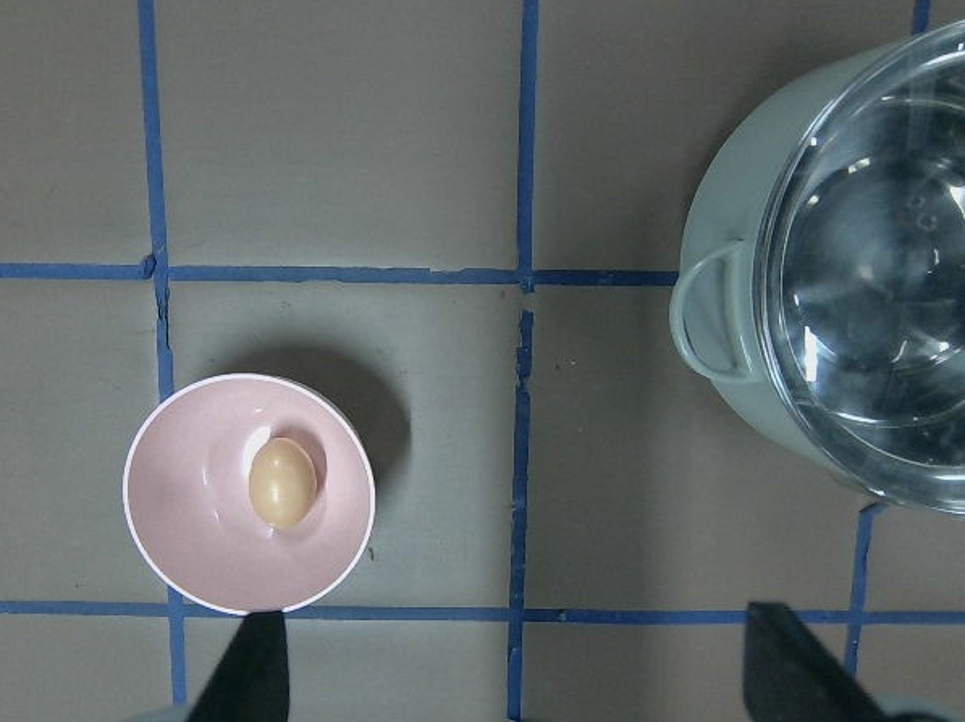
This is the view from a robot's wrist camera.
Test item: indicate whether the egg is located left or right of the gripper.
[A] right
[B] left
[B] left
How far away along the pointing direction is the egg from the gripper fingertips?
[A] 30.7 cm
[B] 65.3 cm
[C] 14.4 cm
[A] 30.7 cm
